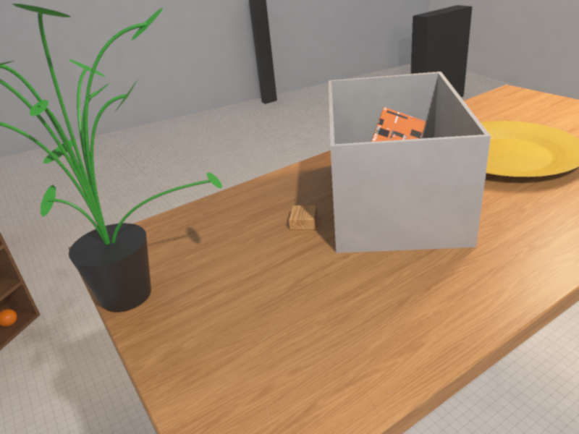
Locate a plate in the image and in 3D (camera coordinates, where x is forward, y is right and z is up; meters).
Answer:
(530,149), at (0.933, 0.466, 0.131)

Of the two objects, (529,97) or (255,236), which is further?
(529,97)

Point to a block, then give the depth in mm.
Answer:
[303, 217], 765 mm

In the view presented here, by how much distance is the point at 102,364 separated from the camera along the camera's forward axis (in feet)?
5.760

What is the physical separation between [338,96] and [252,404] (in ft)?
1.913

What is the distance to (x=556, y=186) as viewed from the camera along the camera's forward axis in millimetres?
811

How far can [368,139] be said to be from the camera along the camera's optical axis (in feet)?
3.041

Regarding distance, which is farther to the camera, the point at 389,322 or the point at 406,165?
the point at 406,165

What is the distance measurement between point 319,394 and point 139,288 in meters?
0.281

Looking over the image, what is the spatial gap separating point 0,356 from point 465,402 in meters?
1.681

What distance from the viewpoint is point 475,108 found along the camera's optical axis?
1.159 m

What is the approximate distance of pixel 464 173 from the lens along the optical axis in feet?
2.071

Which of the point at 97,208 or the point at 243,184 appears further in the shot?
the point at 243,184

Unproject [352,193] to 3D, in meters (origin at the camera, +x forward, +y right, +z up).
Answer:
(0.656, 0.086, 0.032)

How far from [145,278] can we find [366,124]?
0.502 m

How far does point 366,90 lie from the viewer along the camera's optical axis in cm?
87.7

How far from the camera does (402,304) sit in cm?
60.3

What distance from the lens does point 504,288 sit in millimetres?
611

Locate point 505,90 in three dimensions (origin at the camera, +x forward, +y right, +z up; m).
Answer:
(1.245, 0.559, 0.327)
